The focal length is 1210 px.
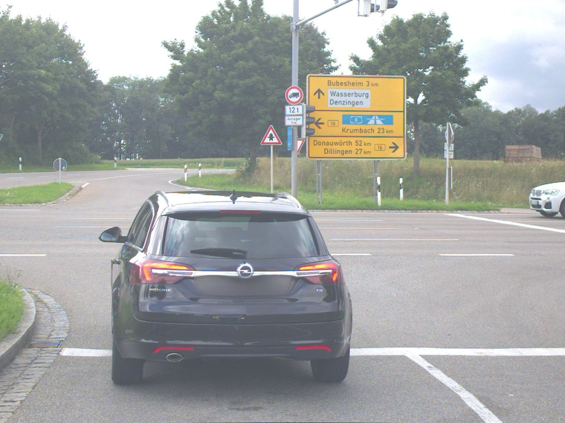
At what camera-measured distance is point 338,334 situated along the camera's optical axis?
27.9ft

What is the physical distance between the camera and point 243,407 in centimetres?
835

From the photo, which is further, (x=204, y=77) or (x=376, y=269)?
(x=204, y=77)

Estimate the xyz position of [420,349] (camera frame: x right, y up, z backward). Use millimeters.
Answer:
(1308, -1307, -11489)

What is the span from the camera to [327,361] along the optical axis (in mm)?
8490

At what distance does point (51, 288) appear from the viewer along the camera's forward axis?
54.1 ft

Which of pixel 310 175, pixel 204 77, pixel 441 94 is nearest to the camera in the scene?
pixel 441 94

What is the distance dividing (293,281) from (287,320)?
0.27 m

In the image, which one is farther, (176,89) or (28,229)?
(176,89)

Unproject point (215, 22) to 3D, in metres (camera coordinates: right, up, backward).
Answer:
(-3.99, 11.21, -72.07)

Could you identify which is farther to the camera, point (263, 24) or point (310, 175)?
point (263, 24)

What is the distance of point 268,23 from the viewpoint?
70.9 meters

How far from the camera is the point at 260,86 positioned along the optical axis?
68026 millimetres

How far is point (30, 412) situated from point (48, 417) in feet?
0.66

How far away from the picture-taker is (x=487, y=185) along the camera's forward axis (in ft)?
180

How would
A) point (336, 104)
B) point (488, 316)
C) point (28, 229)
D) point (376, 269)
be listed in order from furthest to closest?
point (336, 104) > point (28, 229) > point (376, 269) > point (488, 316)

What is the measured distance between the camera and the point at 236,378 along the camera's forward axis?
30.9 ft

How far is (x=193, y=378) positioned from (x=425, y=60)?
157 feet

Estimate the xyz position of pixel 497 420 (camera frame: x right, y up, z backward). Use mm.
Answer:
(1421, -1377, -8002)

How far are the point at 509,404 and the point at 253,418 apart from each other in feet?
6.48

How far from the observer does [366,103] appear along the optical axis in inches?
1593

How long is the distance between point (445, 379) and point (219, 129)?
5991 cm

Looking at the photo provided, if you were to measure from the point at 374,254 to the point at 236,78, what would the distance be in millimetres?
46573
